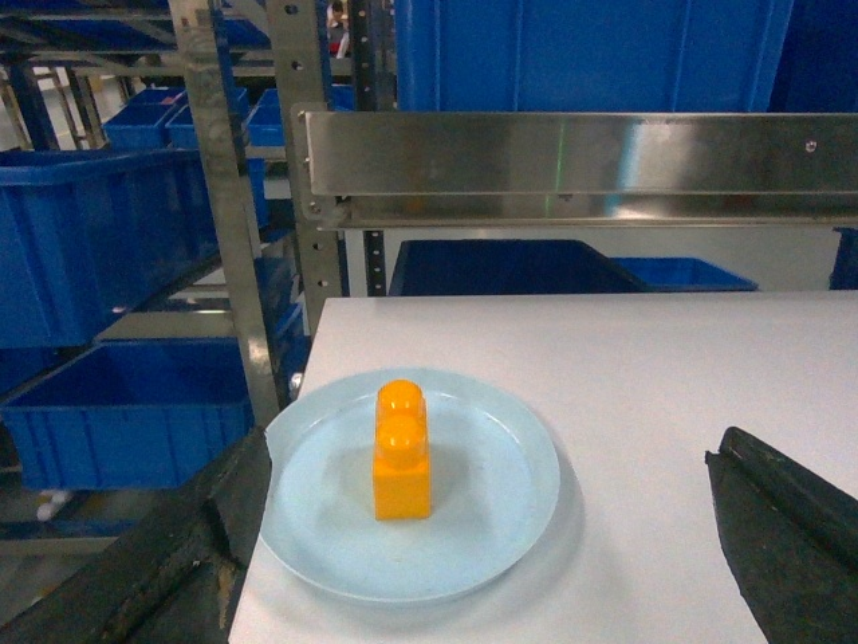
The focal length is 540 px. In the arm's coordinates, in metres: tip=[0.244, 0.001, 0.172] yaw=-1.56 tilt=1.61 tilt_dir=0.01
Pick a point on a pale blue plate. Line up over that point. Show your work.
Pale blue plate: at (496, 472)
Going straight down, the gripper lands: below the picture
Gap right in the picture ~ 0.027 m
Gap up in the picture ~ 0.175 m
Picture right, in the arm's axes = (cos(yaw), sin(yaw)) = (cos(-1.56), sin(-1.56)) = (0.011, -1.000)
Picture up, in the arm's axes = (-sin(yaw), cos(yaw)) = (1.000, 0.011)
Move = gap right * picture right + gap up * picture up = 0.027 * (0.011, -1.000) + 0.175 * (1.000, 0.011) = (0.175, -0.025) m
Target = tip + move = (0.244, 0.001) + (0.175, -0.025) = (0.419, -0.024) m
Length of the move = sqrt(0.175**2 + (-0.025)**2) = 0.177 m
Lined up before moving (within 0.02 m)? 0.177 >= 0.02, so no
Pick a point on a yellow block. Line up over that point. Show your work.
Yellow block: at (400, 462)
Going straight down, the gripper lands: below the picture
Gap right in the picture ~ -0.029 m
Gap up in the picture ~ 0.141 m
Picture right, in the arm's axes = (cos(yaw), sin(yaw)) = (cos(-1.56), sin(-1.56)) = (0.011, -1.000)
Picture up, in the arm's axes = (-sin(yaw), cos(yaw)) = (1.000, 0.011)
Move = gap right * picture right + gap up * picture up = -0.029 * (0.011, -1.000) + 0.141 * (1.000, 0.011) = (0.141, 0.031) m
Target = tip + move = (0.244, 0.001) + (0.141, 0.031) = (0.385, 0.032) m
Length of the move = sqrt(0.141**2 + 0.031**2) = 0.144 m
Lined up before moving (within 0.02 m)? 0.144 >= 0.02, so no
